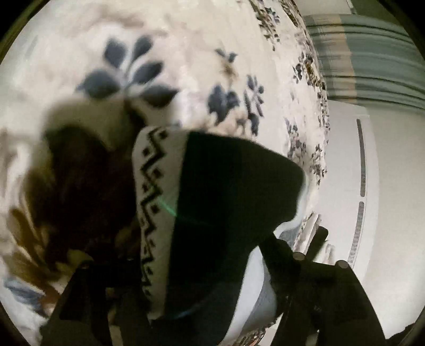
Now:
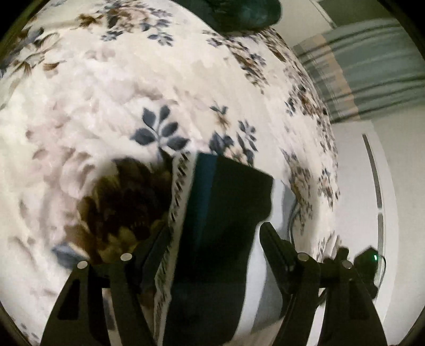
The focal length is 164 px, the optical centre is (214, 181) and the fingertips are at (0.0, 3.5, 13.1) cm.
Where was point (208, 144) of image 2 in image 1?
[207, 100]
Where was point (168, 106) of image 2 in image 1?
[151, 38]
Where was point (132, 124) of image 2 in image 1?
[84, 65]
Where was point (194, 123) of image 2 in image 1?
[189, 67]
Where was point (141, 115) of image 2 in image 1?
[103, 49]
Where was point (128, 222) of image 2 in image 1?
[79, 240]
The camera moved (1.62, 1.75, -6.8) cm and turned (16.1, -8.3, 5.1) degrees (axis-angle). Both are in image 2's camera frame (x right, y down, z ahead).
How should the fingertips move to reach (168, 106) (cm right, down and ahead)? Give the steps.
Same point in image 1: (151, 38)
Lens distortion: too large to triangulate
Depth by eye: about 16.9 cm
Right of the camera: about -5.4 cm
Down from the camera: about -8.6 cm
Offset = (right, down, depth) - fingertips = (-5.4, -8.6, 16.9) - (0.0, 3.5, 13.1) = (-5.4, -12.1, 3.8) cm
Would closing now pinch that exact spot? no
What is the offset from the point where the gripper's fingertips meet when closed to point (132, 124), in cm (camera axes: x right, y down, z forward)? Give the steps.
Same point in image 1: (84, 65)
Lens distortion: too large to triangulate
Depth by eye: about 14.0 cm
Right of the camera: about -8.1 cm
Down from the camera: about -5.6 cm
Offset = (right, down, depth) - fingertips = (-8.1, -5.6, 14.0) - (0.0, 3.5, 13.1) = (-8.1, -9.1, 0.9) cm
Would closing now pinch that exact spot? no
